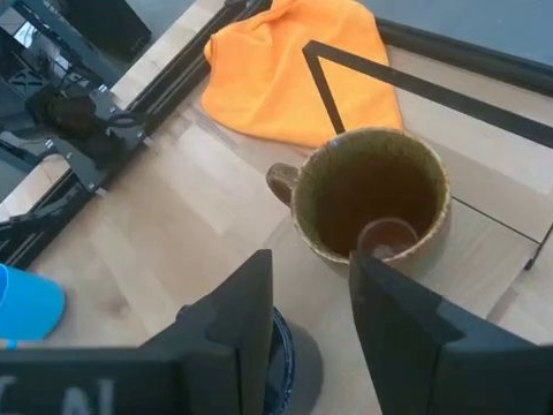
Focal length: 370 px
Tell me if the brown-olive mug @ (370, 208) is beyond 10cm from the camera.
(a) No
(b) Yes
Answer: (b) Yes
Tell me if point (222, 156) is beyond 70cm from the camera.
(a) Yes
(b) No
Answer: (b) No
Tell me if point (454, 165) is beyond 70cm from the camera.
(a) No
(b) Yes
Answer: (a) No
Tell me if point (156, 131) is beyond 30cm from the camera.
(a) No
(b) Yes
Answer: (b) Yes
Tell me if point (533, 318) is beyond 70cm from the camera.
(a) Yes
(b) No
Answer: (b) No
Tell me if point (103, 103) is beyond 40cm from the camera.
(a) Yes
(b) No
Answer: (a) Yes
